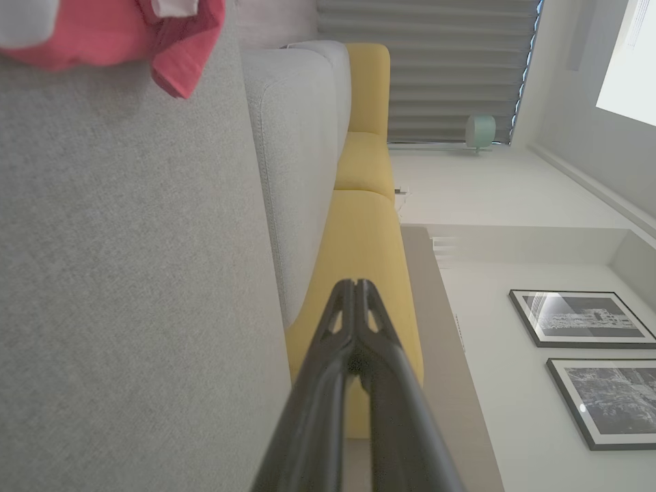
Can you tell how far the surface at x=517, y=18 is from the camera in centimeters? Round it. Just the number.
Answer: 306
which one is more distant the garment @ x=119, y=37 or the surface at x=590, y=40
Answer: surface at x=590, y=40
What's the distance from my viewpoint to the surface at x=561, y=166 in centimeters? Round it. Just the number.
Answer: 292
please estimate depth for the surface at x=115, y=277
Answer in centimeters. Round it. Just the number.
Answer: 17
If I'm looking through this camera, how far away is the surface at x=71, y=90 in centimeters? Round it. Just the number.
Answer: 15
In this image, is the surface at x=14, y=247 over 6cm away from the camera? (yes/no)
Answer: Yes.
